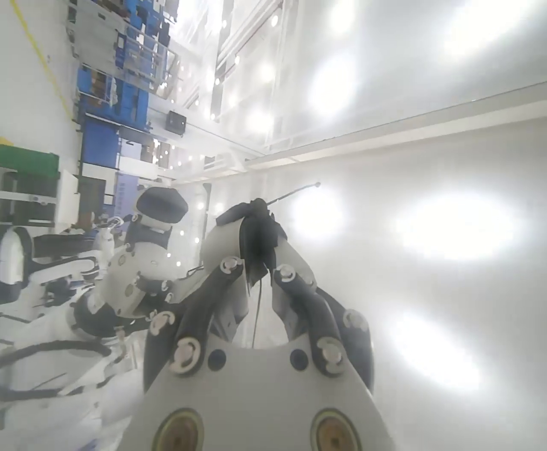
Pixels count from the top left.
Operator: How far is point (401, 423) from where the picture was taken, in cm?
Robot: Around 162.6 centimeters.
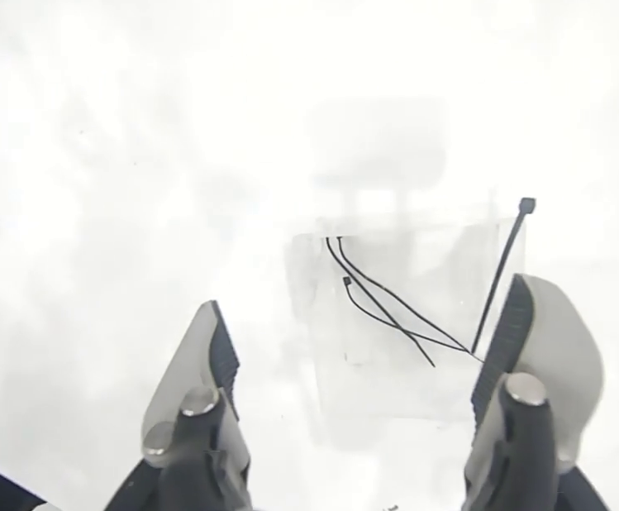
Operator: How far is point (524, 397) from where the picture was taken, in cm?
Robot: Around 7.2 centimeters.
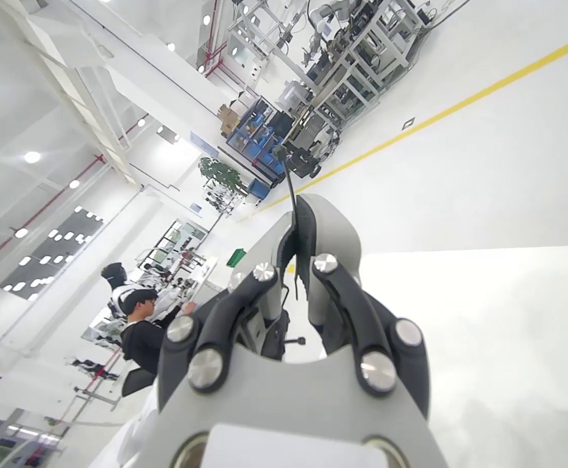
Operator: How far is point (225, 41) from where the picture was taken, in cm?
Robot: Around 600.7 centimeters.
